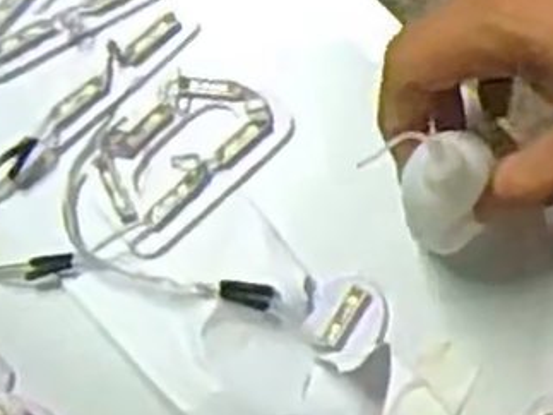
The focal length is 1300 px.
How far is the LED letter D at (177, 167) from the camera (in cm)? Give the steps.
Endpoints: (96, 249), (267, 95)
Real size ≈ 9.4 cm
Size in the image = √((267 - 96)² + (249 - 95)²) = 230 px
Distance from the camera = focal length × real size / size in the image = 1300 × 9.4 / 230 = 53.1 cm
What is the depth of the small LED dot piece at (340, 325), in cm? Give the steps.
Endpoints: (345, 277), (345, 373)
Real size ≈ 3.7 cm
Size in the image = 373 - 277 = 96 px
Distance from the camera = focal length × real size / size in the image = 1300 × 3.7 / 96 = 50.1 cm
